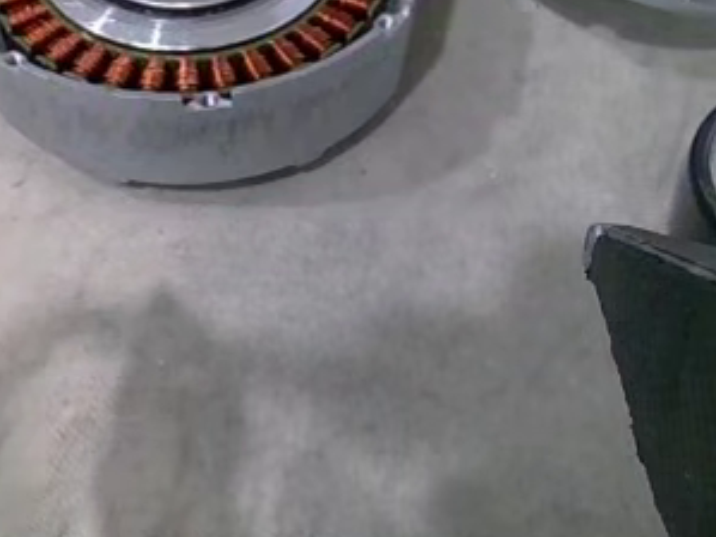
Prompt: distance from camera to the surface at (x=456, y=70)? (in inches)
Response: 7.6 in

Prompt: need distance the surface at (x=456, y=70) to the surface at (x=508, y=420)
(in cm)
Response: 7.3 cm

